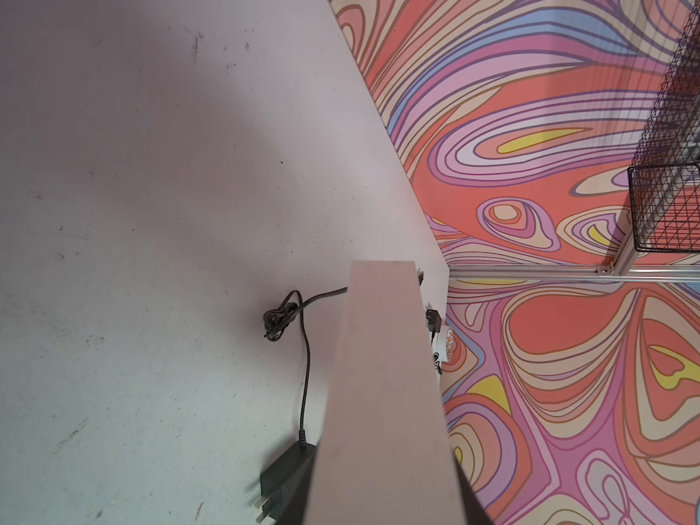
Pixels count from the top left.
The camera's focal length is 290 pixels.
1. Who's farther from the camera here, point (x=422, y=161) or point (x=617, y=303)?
point (x=617, y=303)
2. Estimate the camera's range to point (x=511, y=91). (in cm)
~43.4 cm
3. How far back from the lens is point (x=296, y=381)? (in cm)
~31.1 cm
